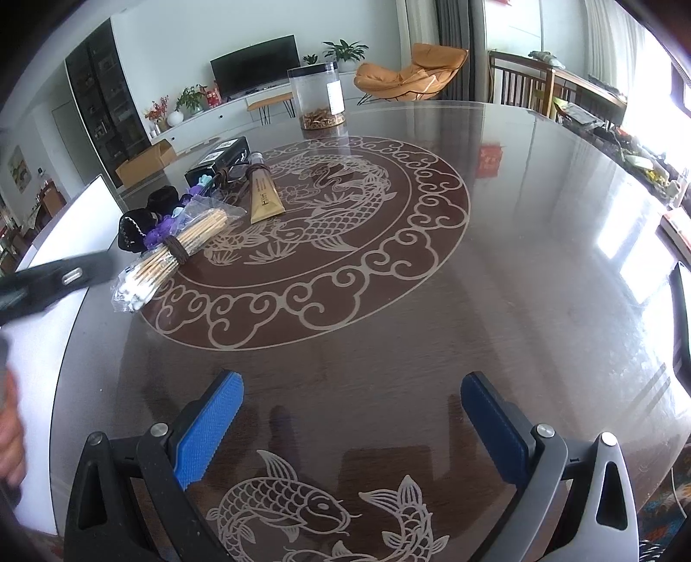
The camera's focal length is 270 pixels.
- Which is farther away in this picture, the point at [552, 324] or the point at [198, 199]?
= point at [198, 199]
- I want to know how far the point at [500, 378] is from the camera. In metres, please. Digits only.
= 0.123
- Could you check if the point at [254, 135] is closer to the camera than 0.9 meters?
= yes
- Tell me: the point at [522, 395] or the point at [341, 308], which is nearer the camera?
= point at [522, 395]
